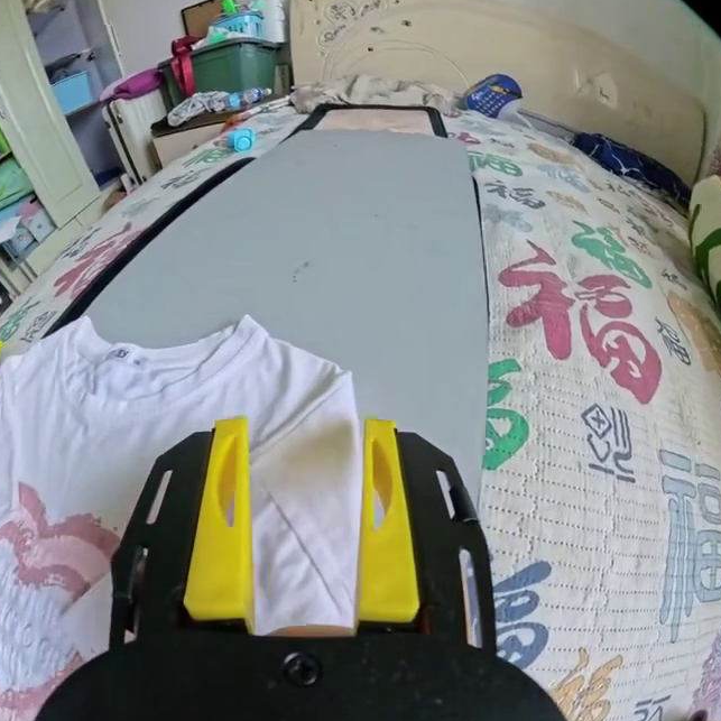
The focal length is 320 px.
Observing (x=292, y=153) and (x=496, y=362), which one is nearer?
(x=496, y=362)

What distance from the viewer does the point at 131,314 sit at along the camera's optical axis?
36.9cm

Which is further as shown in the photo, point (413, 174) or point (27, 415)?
point (413, 174)

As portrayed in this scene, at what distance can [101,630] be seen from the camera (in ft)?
0.431

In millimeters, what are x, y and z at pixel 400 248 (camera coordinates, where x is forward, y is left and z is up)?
(447, -59, 160)

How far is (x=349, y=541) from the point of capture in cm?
20.6

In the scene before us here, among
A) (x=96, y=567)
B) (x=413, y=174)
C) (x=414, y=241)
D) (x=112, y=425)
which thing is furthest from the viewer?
(x=413, y=174)

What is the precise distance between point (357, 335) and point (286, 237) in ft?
0.782

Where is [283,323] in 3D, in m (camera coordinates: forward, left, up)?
(0.346, 0.084, 0.043)

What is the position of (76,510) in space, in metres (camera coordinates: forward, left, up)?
(0.195, 0.266, -0.130)

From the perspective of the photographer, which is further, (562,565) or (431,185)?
(431,185)

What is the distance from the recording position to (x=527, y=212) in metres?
0.588

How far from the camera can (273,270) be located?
412 mm

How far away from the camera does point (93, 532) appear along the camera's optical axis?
185mm

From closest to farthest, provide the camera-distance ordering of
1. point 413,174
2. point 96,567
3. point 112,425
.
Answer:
point 96,567
point 112,425
point 413,174

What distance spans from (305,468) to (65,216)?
10.344ft

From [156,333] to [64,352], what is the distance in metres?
0.158

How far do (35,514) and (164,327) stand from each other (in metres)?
0.268

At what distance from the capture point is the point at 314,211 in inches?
20.81

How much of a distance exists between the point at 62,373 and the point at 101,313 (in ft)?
0.386

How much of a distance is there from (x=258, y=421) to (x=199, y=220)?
481 millimetres

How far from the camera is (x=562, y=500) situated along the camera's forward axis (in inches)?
9.25

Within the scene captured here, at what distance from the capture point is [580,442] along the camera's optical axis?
0.271 metres
